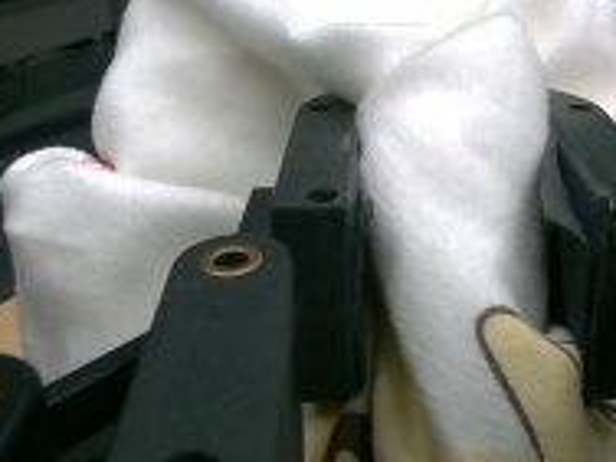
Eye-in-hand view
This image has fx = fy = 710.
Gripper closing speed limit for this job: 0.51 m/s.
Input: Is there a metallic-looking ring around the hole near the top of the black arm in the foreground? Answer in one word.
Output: Yes
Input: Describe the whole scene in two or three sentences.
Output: A black robotic gripper is seen up close, with a fold of soft, mostly white fabric between its jaws. More of the fabric is bunched up behind and to the left, and a tan patch with a dark brown outline shows at the lower right. The upper left background is dark.
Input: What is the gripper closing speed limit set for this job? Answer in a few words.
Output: 0.51 m/s
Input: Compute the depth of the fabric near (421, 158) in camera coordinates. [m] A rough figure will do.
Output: 0.09 meters
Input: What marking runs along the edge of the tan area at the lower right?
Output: A dark brown outline
